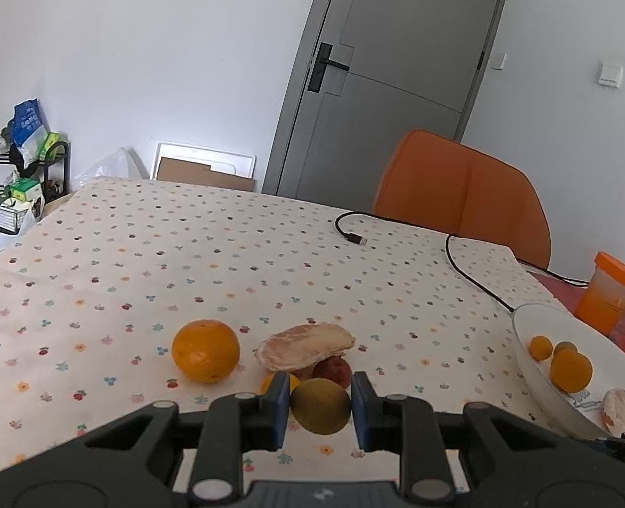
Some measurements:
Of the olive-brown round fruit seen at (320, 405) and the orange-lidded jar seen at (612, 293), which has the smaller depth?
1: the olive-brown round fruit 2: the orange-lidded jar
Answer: 1
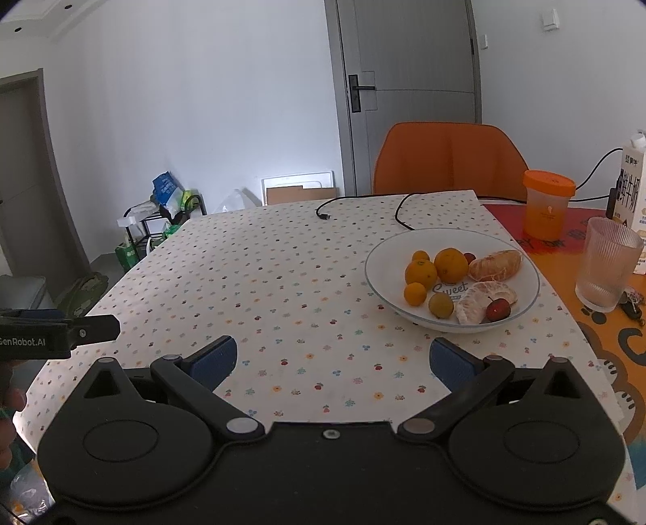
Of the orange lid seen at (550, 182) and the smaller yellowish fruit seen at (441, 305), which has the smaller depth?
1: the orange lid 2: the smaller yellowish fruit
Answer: 2
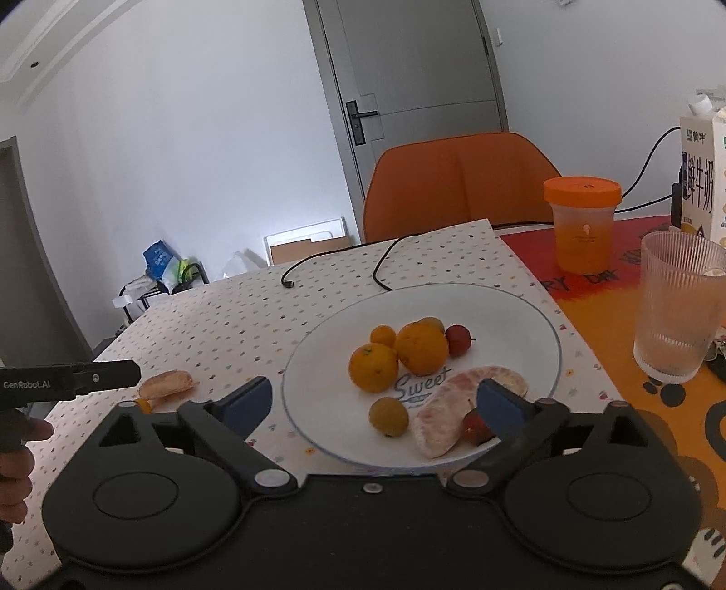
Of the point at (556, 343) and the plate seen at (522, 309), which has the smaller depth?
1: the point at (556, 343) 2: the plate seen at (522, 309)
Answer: 1
